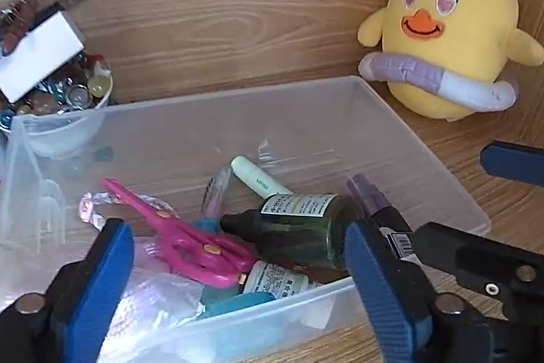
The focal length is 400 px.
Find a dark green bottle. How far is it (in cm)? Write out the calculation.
Pixel: (293, 226)
Endpoints: (287, 264), (294, 194)
Size in the image = √((294 − 287)² + (264 − 194)²) = 70 px
Physical size ≈ 3.9 cm
Depth = focal length × physical size ÷ size in the image = 400 × 3.9 ÷ 70 = 22.3 cm
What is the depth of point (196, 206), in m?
0.282
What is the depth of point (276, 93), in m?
0.281
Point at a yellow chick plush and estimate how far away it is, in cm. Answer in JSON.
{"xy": [447, 31], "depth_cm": 31.9}
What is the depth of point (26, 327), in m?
0.068
